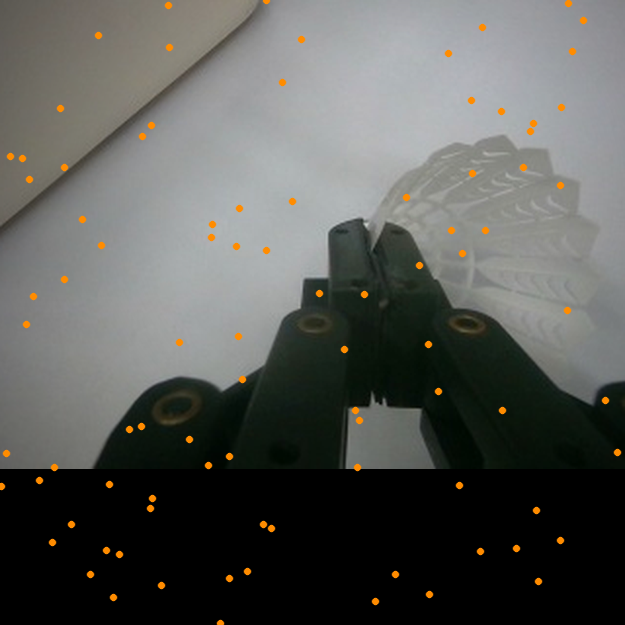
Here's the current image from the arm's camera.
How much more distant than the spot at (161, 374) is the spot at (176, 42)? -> ~4.1 cm.
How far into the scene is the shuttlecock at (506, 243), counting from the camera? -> ~14.1 cm.
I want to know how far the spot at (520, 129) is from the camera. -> ~18.7 cm.
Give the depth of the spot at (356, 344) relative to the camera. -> ~8.0 cm.
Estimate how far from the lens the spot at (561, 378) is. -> ~13.2 cm.
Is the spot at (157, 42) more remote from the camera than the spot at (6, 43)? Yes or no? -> Yes.
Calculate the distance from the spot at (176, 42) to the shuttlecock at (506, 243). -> ~16.9 cm.
